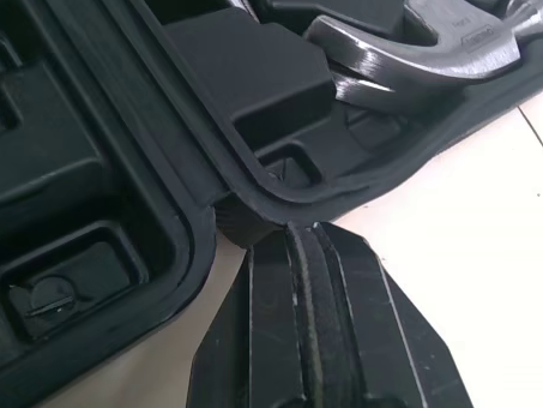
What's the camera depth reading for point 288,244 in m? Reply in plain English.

Somewhere near 0.082m.

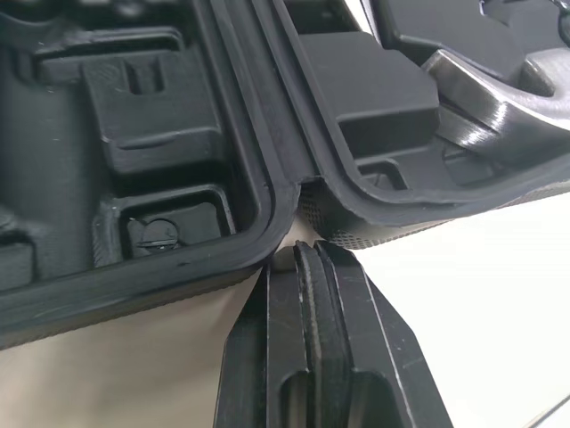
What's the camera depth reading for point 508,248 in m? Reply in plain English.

Somewhere near 0.118m.

